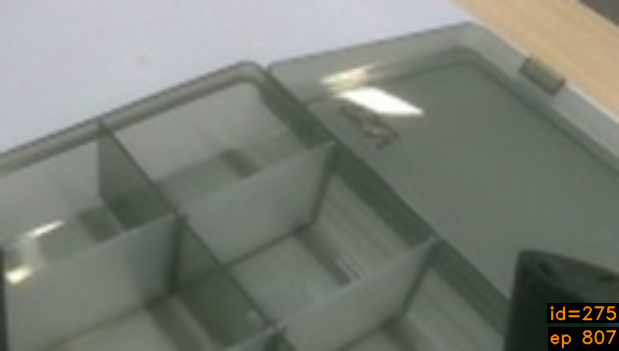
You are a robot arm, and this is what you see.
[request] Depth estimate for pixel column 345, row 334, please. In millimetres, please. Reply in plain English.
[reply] The camera is 250 mm from pixel column 345, row 334.
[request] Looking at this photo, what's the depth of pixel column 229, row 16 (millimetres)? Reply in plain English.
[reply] 380 mm.
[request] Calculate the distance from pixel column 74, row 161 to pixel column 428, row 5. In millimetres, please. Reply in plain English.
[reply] About 225 mm, straight-line.
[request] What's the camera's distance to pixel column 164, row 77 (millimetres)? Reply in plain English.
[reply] Maybe 342 mm.
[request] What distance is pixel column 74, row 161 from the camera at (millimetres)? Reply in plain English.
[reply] That's 256 mm.
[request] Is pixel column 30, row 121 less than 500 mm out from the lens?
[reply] Yes
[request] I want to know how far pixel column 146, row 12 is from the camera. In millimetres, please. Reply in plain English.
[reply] It's roughly 371 mm from the lens.
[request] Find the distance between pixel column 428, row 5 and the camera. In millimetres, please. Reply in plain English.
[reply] About 417 mm.
